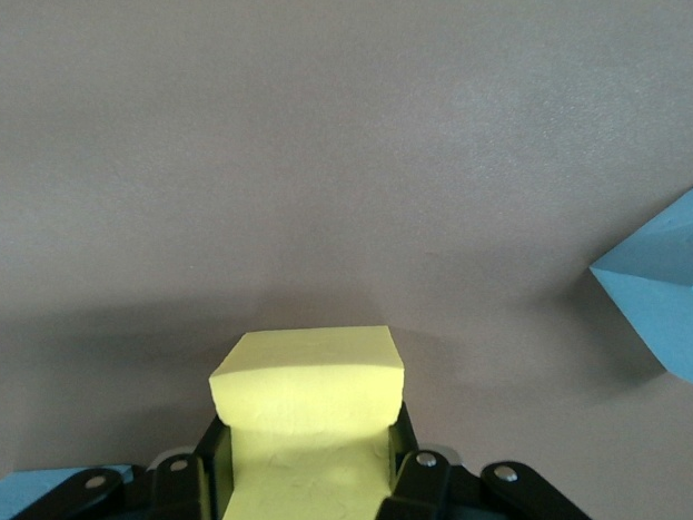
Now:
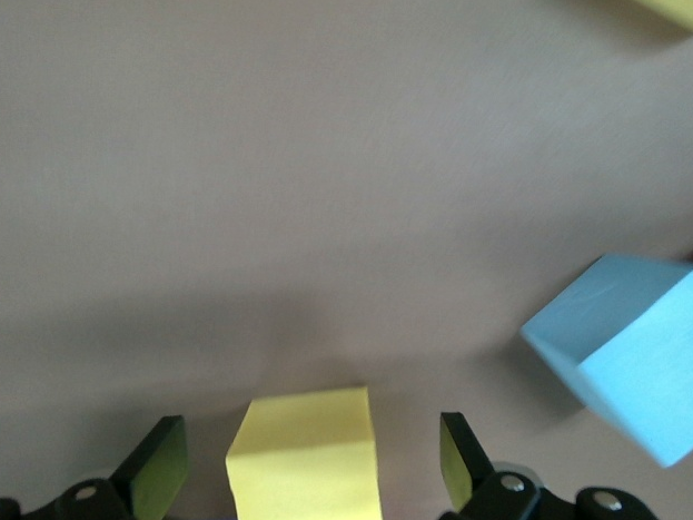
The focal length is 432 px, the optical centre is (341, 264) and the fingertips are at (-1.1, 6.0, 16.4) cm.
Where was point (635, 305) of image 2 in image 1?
out of view
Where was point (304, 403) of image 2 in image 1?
[311, 335]
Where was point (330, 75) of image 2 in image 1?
out of view
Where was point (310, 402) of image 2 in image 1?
[319, 334]
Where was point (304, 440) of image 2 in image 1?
[310, 360]
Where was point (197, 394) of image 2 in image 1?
[180, 320]
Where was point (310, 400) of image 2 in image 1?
[319, 332]
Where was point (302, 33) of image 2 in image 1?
out of view
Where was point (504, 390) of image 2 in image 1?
[563, 343]
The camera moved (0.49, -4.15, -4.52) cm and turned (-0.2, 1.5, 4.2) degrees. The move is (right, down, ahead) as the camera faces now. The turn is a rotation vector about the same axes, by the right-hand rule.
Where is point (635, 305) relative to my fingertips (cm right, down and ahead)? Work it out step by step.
Match in image 1: out of view, so can't triangulate
Depth by eye ≈ 17.6 cm
Right of the camera = (x − centre x) × depth ÷ focal length = (635 − 341) × 17.6 ÷ 432 = 12.0 cm
Down from the camera = (y − centre y) × depth ÷ focal length = (305 − 264) × 17.6 ÷ 432 = 1.7 cm
Offset = (right, down, depth) − fingertips = (12.0, 1.7, 17.6) − (-1.1, 6.0, 16.4) = (13.1, -4.3, 1.2) cm
Would the fingertips close on that exact spot? no
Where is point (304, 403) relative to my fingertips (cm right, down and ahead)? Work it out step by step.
Match in image 1: (311, 335)
Lens distortion: small
With the camera's turn undone = (311, 335) rotated by (0.2, -1.5, -4.2) degrees = (305, 336)
Parallax in y = 336 − 403 = -67 px
Pixels from centre = 336 − 264 = 72 px
Depth = (focal length × move down − pixels from centre × move ahead) ÷ parallax = (432 × (-4.15) − 72 × (-4.52)) ÷ (-67) = (-1792.8 − (-325.44)) ÷ (-67) = -1467.36 ÷ (-67) = 21.9 cm
Right of the camera = (x − centre x) × depth ÷ focal length = (304 − 341) × 21.9 ÷ 432 = -1.9 cm
Down from the camera = (y − centre y) × depth ÷ focal length = (403 − 264) × 21.9 ÷ 432 = 7.0 cm
Offset = (right, down, depth) − fingertips = (-1.9, 7.0, 21.9) − (-1.1, 6.0, 16.4) = (-0.8, 1.0, 5.5) cm
Would the fingertips close on that exact spot? no
